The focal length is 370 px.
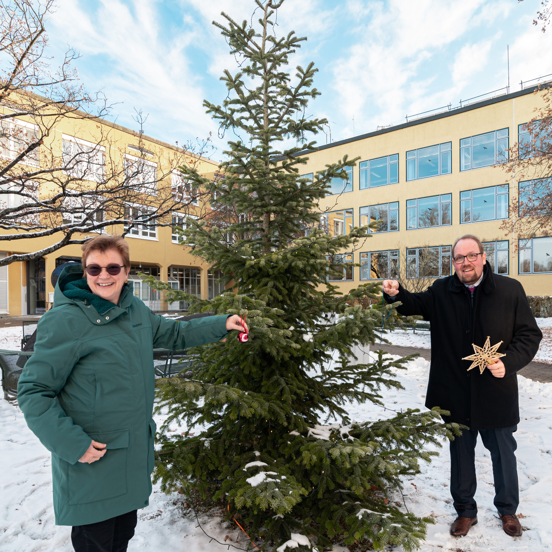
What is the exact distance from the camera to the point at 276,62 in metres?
4.01

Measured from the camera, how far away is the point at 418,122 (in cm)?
2469

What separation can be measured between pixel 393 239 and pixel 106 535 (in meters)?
26.3

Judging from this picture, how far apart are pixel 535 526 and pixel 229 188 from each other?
13.3ft

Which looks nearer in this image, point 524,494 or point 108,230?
point 524,494

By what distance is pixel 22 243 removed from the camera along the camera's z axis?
22.2 metres

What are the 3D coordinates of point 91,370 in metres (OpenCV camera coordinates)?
(-0.91, 0.46, 1.81)

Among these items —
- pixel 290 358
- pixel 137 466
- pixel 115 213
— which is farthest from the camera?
pixel 115 213

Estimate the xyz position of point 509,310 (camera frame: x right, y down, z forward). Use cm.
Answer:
(183, 27, 289)

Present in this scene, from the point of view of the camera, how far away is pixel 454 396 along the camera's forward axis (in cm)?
299

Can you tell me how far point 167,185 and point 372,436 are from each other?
13230 millimetres

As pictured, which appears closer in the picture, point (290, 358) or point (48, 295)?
point (290, 358)

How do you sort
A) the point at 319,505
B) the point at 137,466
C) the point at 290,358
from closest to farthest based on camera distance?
the point at 137,466 < the point at 319,505 < the point at 290,358

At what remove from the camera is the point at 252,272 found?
3.44m

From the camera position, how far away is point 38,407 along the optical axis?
1.63 meters

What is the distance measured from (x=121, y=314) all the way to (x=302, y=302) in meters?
1.88

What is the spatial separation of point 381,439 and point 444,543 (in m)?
0.85

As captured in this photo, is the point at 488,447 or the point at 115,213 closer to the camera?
the point at 488,447

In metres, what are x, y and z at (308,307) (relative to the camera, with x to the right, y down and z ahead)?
(0.31, 0.30, 3.55)

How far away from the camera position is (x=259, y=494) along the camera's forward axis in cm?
221

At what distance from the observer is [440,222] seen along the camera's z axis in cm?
2436

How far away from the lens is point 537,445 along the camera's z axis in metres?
4.51

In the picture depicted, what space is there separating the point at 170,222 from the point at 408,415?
36.3ft
